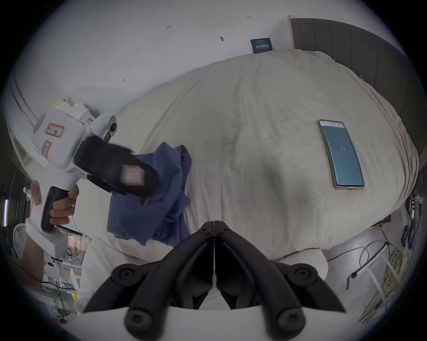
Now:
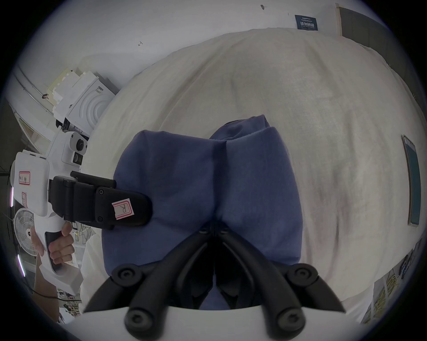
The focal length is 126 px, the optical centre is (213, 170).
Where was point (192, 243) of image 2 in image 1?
on the gripper
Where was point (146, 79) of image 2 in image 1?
[130, 116]
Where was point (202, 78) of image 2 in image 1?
[165, 122]
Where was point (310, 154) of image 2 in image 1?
[207, 159]
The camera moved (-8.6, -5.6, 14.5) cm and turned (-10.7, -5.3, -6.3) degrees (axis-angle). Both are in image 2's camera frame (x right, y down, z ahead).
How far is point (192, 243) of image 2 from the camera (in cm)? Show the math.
Match in image 1: it moves with the camera, so can't triangulate
Depth ≈ 7.0 cm
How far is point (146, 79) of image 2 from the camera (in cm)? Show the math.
Match in image 1: (130, 116)
Lens distortion: too large to triangulate
Depth ≈ 47.4 cm
